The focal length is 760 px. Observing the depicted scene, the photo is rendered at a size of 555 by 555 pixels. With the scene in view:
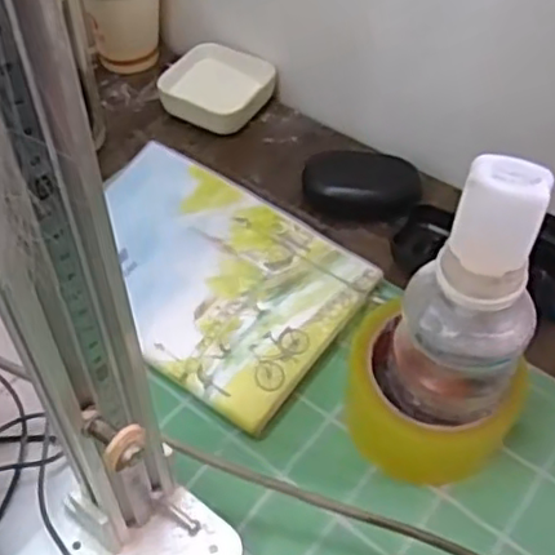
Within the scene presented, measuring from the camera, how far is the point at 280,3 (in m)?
0.592

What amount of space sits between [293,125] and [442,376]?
1.003 ft

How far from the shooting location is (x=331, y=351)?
0.485m

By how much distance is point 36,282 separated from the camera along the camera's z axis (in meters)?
0.229

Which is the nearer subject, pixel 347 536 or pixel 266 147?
pixel 347 536

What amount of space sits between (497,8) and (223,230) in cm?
23.0

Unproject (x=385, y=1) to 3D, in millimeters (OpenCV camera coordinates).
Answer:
(76, -194, 530)

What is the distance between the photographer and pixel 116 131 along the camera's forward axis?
2.059 ft

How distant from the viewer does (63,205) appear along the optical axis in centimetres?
21.8

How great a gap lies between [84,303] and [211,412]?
22.3 centimetres

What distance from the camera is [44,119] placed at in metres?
0.194

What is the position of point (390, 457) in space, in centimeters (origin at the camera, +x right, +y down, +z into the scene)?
(6.4, 10.2, 43.7)

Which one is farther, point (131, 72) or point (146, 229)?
point (131, 72)

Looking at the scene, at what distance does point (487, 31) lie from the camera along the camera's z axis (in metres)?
0.499

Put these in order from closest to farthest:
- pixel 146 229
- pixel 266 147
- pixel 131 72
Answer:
pixel 146 229 → pixel 266 147 → pixel 131 72

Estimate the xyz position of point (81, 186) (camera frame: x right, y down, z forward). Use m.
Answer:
(-0.058, -0.027, 0.222)

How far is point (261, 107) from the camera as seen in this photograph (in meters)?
0.628

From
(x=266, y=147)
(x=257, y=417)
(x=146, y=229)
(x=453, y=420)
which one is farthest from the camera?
(x=266, y=147)

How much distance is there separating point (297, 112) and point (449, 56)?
152 mm

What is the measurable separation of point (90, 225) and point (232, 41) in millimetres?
452

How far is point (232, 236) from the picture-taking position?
20.63 inches

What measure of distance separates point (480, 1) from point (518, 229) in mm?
229
